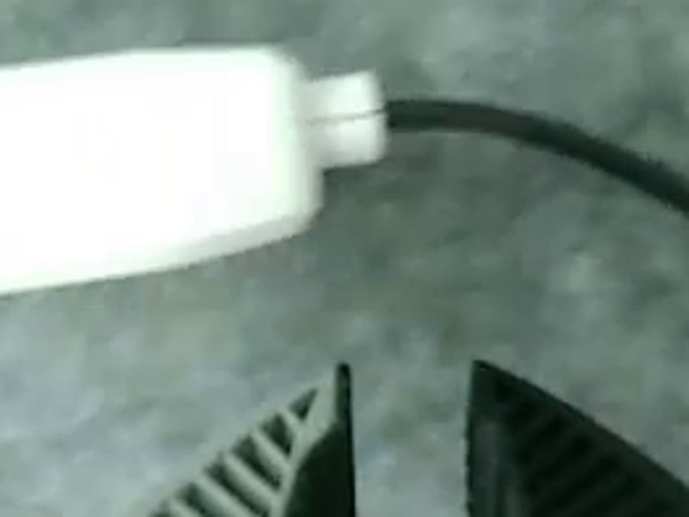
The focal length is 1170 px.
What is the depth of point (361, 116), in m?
0.125
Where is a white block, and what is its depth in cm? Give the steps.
Location: (37, 173)
Edge pixels: (70, 60), (97, 281)
Size in the image = √((97 − 70)² + (281 − 60)²) = 223 px
True size ≈ 2.1 cm
Distance from the camera = focal length × true size ÷ size in the image = 1170 × 2.1 ÷ 223 = 11.0 cm
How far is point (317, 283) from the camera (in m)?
0.142
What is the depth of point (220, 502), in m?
0.103
